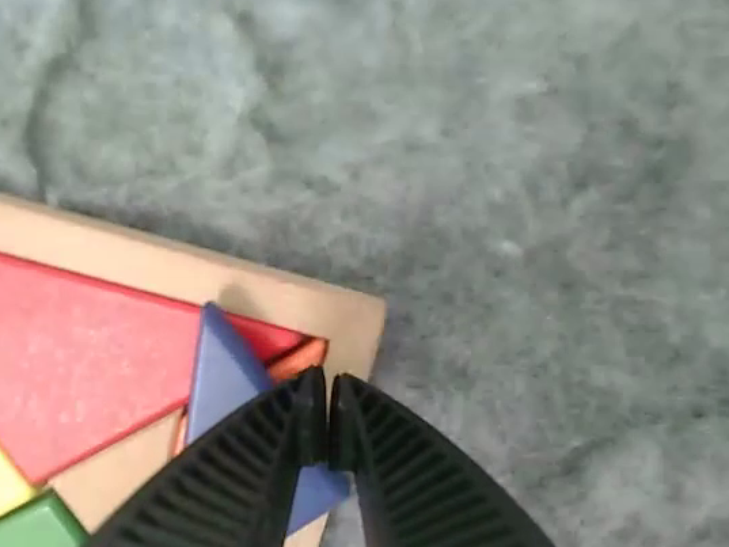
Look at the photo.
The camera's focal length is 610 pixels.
**Question:** Can you estimate how far point (220, 76) is from the wooden tray located at (133, 258) (m)? Just the number.
**Answer:** 0.041

**Question:** Tell me: point (331, 421) or point (251, 466), which is nearer the camera?
**Answer:** point (251, 466)

**Question:** the red triangle located at (52, 360) further than 0.071 m from cam
Yes or no?
**Answer:** yes

